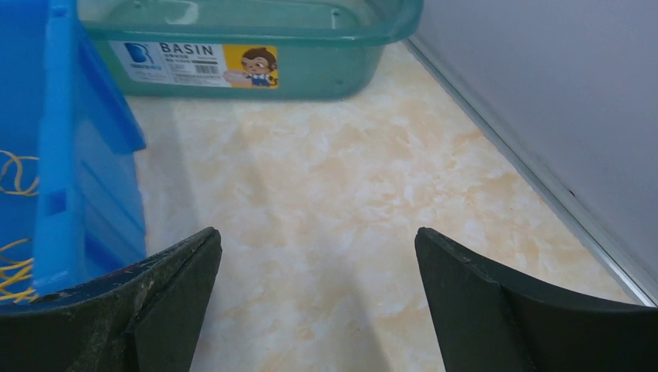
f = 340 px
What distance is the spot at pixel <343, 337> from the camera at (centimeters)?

20.2 cm

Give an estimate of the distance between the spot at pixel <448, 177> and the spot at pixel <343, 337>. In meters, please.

0.151 m

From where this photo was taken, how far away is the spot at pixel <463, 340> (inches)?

4.0 in

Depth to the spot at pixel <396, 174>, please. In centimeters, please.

27.4 cm

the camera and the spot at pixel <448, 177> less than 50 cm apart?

yes

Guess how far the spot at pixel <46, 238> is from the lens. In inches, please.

4.4 in

